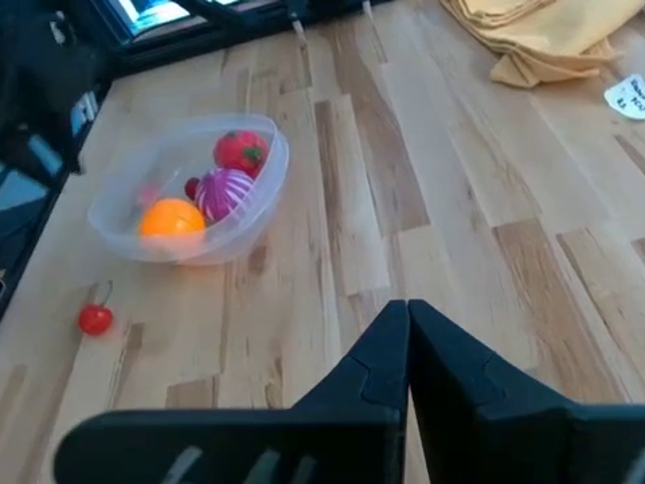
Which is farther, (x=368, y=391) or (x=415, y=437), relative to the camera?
(x=415, y=437)

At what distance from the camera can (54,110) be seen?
1.162 ft

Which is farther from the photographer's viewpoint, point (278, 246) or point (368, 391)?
point (278, 246)

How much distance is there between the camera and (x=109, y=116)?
639mm

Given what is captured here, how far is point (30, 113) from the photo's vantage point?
1.141 ft

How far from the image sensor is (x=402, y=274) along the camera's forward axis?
33.6 centimetres

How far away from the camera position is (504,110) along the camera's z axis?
16.89 inches

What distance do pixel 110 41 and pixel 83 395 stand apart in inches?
22.24

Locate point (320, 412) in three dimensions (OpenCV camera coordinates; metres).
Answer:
(0.000, 0.014, 0.037)

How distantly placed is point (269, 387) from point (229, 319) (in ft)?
0.237

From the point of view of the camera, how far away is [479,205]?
36.0 centimetres

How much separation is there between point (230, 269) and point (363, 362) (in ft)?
1.086

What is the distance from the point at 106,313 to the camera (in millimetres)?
383

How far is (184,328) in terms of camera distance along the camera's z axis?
0.363 m

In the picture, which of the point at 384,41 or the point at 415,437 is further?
the point at 384,41

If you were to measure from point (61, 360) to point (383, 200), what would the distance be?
299mm

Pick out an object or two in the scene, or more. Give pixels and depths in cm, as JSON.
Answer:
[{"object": "small white label", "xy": [637, 97], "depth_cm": 38.7}]

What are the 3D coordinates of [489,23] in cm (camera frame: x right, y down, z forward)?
(20.7, -27.1, 52.2)
